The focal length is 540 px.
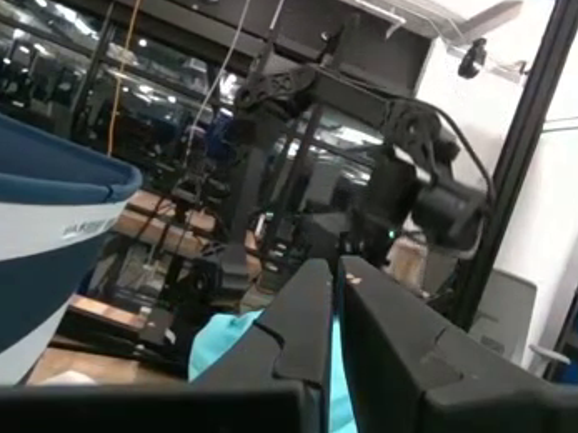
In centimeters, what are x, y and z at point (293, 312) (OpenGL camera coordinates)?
(0.1, -1.4, -7.9)

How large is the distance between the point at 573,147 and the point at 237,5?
129.33 inches

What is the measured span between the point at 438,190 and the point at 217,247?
0.327 metres

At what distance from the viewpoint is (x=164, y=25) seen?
5032mm

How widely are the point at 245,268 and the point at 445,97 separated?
15.788 ft

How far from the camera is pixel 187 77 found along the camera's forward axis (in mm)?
5031

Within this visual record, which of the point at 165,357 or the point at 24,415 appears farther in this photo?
the point at 165,357

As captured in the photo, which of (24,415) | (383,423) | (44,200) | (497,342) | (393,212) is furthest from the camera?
(497,342)

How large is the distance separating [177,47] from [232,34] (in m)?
0.540

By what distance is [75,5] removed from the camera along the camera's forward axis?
16.210 ft

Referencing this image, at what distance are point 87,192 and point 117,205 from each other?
0.194 feet

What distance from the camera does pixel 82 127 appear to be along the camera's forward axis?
4.866m

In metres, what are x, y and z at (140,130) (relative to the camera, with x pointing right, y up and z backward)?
(-1.364, 0.793, -4.926)

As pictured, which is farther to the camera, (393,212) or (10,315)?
(393,212)

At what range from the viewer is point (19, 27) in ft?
15.933

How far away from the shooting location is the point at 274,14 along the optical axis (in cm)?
518.5

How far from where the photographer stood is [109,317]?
2.771ft

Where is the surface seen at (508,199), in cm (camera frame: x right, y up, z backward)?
(32.1, 2.6, -78.5)

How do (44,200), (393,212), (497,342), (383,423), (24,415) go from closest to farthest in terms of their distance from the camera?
1. (24,415)
2. (383,423)
3. (44,200)
4. (393,212)
5. (497,342)

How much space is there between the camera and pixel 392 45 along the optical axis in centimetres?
538.7

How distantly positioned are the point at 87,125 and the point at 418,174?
473.3 centimetres

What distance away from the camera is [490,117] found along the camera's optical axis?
5110 mm

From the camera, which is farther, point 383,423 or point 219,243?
point 219,243
